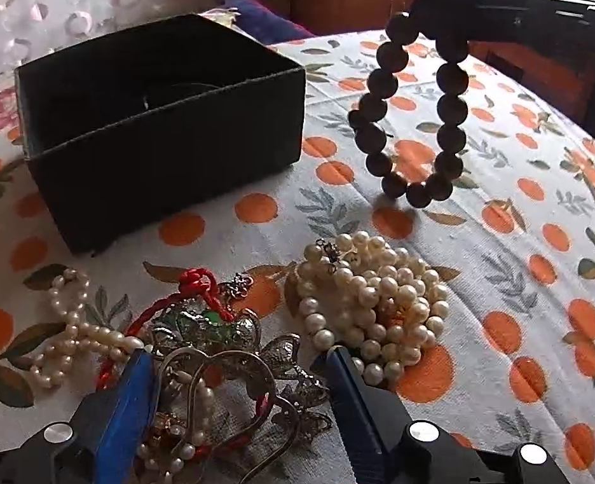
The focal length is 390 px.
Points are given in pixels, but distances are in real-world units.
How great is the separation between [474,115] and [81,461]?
12.57 inches

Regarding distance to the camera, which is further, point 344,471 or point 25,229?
point 25,229

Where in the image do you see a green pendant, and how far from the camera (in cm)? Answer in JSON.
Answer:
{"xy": [201, 316], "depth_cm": 13.3}

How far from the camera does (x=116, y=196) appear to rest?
0.15 meters

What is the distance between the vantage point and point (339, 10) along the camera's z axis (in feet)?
5.00

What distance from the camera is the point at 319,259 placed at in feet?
0.51

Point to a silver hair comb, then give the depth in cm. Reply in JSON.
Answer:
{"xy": [224, 367], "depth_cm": 13.1}

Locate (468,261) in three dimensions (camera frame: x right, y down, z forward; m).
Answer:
(0.083, 0.008, 0.177)

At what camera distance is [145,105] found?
219 millimetres

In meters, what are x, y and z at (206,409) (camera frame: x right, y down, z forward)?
(-0.029, 0.055, 0.118)

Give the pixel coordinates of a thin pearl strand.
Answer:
[71,335]

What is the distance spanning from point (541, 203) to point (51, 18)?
6.863 feet

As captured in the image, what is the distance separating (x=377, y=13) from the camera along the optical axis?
1.38 metres

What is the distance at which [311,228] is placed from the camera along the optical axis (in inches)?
7.14

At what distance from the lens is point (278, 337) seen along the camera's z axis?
14.4 cm

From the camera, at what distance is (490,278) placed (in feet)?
0.56

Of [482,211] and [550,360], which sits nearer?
[550,360]

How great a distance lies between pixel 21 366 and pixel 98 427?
8.4cm

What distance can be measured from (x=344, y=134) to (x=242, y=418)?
17.6 centimetres
